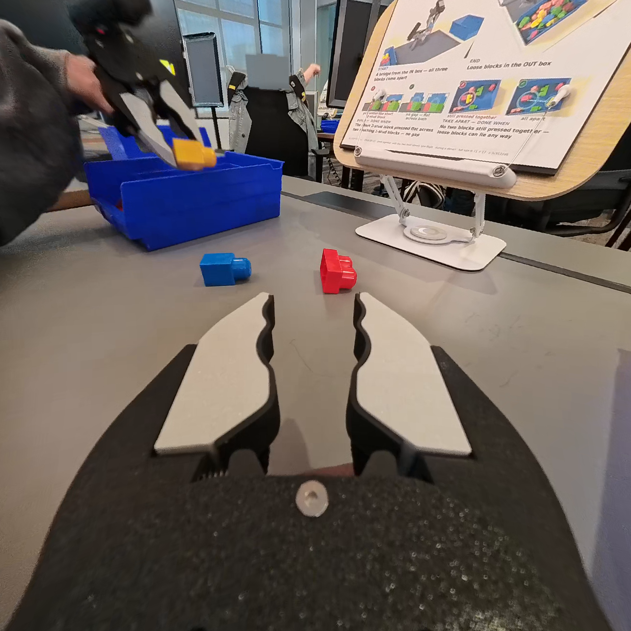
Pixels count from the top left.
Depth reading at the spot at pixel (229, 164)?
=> About 62.2 cm.
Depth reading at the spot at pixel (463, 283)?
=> About 35.6 cm.
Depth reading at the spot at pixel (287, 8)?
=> About 490.8 cm.
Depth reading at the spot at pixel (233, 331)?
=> About 9.8 cm.
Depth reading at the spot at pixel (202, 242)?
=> About 45.0 cm.
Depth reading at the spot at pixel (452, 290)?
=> About 34.2 cm.
